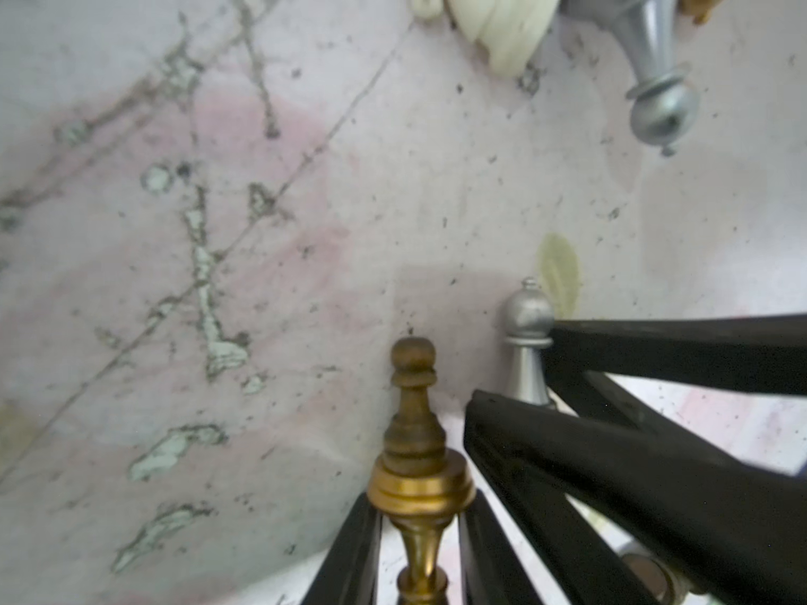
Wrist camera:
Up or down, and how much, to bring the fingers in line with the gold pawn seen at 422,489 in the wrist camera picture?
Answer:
The gold pawn seen at 422,489 is 0.8 inches up.
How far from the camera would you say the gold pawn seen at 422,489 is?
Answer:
The depth is 3.1 inches.
